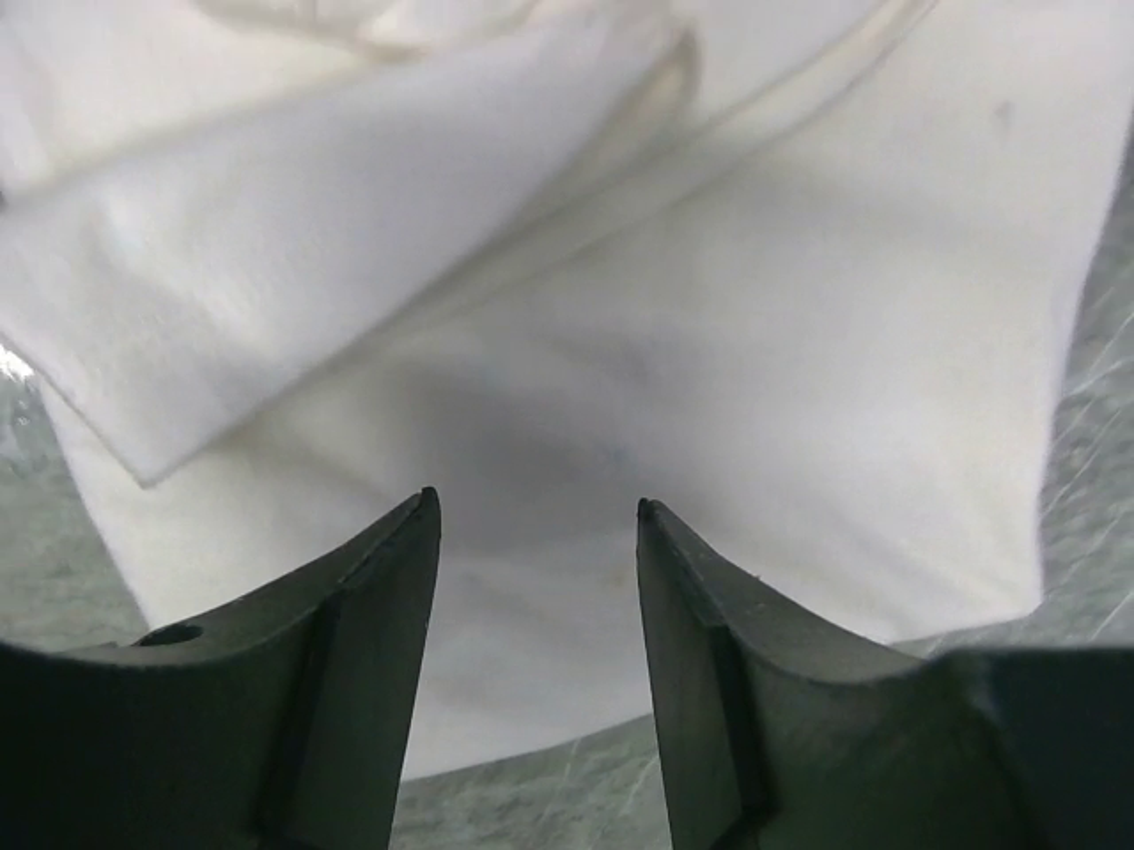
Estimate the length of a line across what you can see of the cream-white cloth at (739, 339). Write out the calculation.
Physical size ≈ 27.5 cm
Opposite edges: (93, 516), (1093, 243)
Size in the image = √((1093 - 93)² + (516 - 243)²) = 1037 px
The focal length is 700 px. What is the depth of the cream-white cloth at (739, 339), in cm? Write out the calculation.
Depth = focal length × physical size / size in the image = 700 × 27.5 / 1037 = 18.6 cm
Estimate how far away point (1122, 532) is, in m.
0.255
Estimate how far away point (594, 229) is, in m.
0.153
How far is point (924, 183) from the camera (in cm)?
17.0
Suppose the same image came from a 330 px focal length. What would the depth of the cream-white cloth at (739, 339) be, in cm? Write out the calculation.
Depth = focal length × physical size / size in the image = 330 × 27.5 / 1037 = 8.8 cm
